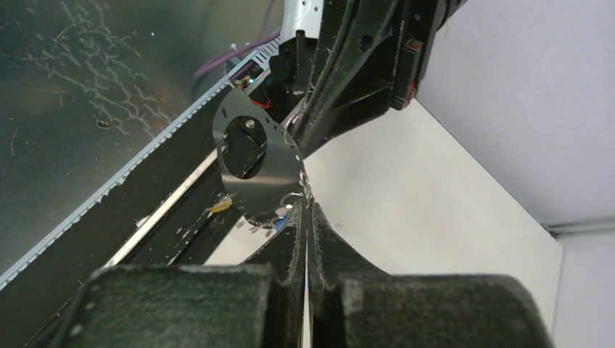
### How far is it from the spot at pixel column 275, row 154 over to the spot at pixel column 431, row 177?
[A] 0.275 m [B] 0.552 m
B

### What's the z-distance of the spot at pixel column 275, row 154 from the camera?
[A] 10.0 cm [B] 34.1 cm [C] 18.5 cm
C

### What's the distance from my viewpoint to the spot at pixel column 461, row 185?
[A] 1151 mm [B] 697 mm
B

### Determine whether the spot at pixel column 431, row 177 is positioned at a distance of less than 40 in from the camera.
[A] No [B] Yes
B

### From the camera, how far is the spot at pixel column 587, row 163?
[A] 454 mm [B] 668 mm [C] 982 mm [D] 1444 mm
B

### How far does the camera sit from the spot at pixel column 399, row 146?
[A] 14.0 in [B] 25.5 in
B

